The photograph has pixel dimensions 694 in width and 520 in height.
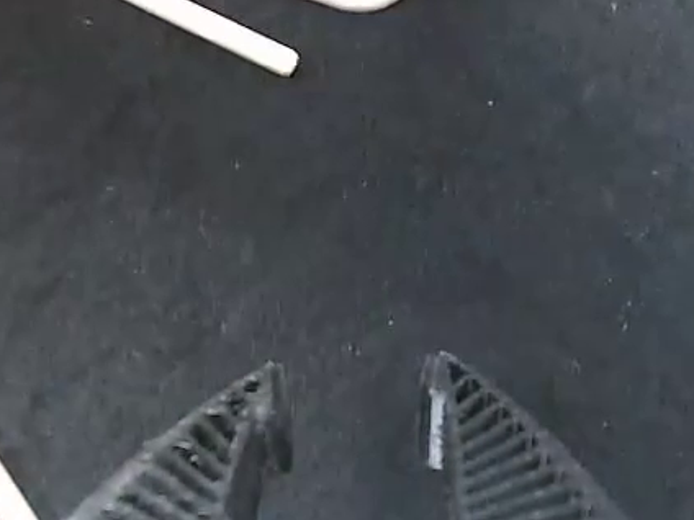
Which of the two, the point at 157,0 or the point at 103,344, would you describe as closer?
the point at 103,344

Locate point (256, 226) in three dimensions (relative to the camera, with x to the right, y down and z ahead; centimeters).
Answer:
(-2.2, -0.8, 18.0)

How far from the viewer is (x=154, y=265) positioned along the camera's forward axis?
174mm

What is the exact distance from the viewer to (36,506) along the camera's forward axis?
0.497 ft

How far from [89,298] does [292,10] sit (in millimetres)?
94

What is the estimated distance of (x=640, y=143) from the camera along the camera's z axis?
20.3 centimetres

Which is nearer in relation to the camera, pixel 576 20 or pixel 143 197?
pixel 143 197

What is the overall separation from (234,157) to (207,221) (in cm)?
1.9

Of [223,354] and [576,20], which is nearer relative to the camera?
[223,354]

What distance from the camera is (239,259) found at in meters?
0.18

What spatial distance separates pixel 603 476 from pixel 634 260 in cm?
5.6

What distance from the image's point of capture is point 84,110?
0.18m

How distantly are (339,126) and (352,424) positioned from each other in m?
0.08

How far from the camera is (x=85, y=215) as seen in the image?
175mm

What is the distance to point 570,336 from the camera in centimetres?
18.2

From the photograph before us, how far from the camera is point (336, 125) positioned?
19.3 cm

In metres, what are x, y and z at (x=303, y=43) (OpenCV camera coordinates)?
(-0.012, -0.058, 0.200)

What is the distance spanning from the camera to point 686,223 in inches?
7.75

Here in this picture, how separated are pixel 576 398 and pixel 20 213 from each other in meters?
0.14

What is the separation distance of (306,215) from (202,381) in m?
0.05

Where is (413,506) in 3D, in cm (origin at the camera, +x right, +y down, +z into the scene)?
(1.5, 5.5, 16.3)
